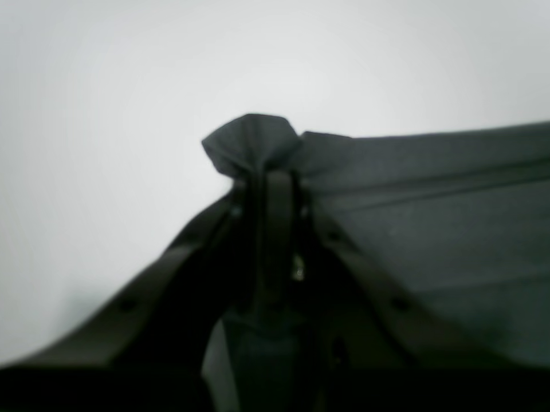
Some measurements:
What's the camera's distance to point (427, 56)?
[a] 0.144 m
[b] 0.080 m
Answer: [a]
I'd like the distance from the camera to point (429, 246).
[a] 0.429 m
[b] 0.240 m
[c] 0.134 m
[d] 0.768 m
Answer: [c]
Straight-line distance, point (427, 56) to point (23, 33)?
[a] 0.225 m
[b] 0.131 m
Answer: [a]
How far away does point (18, 68) sit from the point where this was shot?
[a] 0.182 m
[b] 0.311 m
Answer: [a]
In this picture, how far from the camera is point (487, 130)?
[a] 0.083 m
[b] 0.218 m
[c] 0.134 m
Answer: [c]
